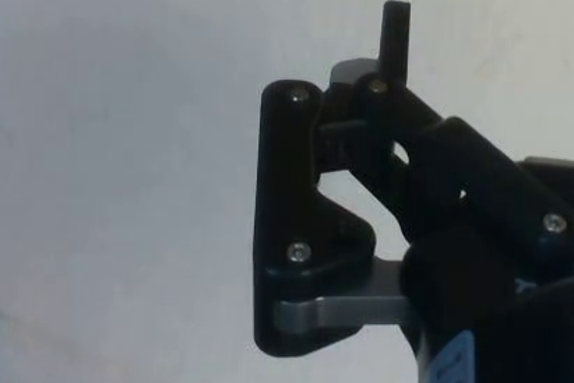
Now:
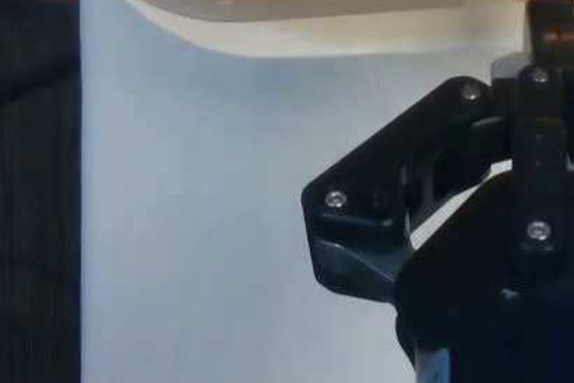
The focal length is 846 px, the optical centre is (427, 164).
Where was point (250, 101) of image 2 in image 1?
out of view
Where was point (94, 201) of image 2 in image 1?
out of view
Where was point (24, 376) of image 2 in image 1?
out of view
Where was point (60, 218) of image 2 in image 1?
out of view
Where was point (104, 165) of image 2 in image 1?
out of view
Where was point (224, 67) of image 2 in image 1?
out of view
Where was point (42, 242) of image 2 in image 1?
out of view
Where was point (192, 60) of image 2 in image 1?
out of view
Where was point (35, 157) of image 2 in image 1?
out of view
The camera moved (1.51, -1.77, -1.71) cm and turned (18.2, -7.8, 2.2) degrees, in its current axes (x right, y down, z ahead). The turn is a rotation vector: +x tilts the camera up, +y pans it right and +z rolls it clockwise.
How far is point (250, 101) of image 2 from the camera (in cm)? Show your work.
Same point in image 1: out of view, so can't triangulate
Depth ≈ 49.2 cm
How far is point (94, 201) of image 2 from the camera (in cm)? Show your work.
Same point in image 1: out of view, so can't triangulate
Depth ≈ 52.0 cm
